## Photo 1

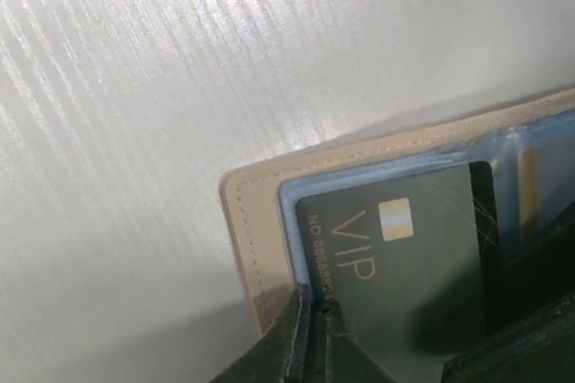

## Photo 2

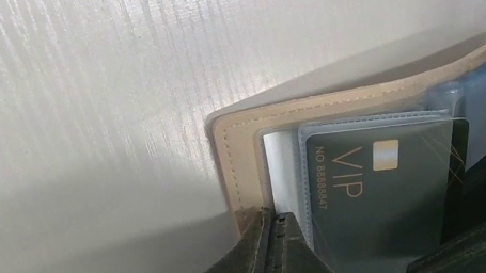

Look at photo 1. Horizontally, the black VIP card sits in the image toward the right.
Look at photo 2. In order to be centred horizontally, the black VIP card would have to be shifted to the left.
